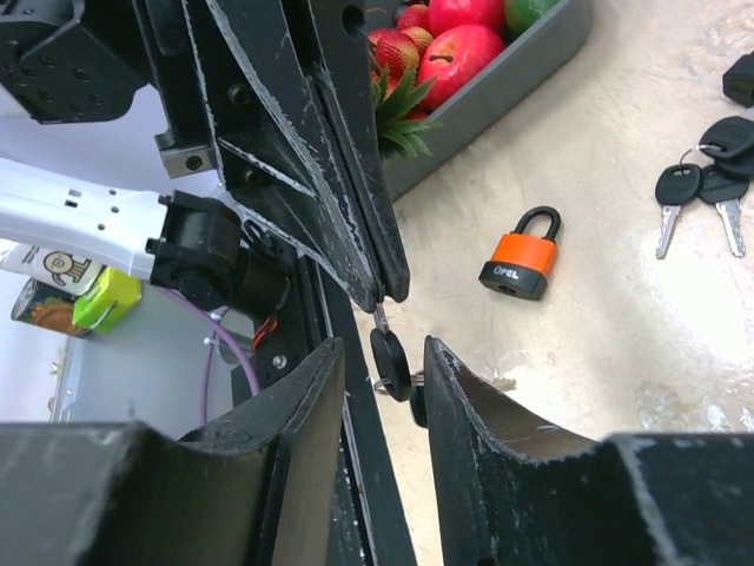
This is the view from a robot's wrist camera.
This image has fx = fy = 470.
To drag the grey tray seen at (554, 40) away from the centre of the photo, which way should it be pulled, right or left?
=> Right
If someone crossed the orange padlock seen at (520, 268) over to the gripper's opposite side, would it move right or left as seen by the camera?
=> Left
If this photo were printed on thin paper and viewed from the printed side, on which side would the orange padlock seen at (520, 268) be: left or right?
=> Right
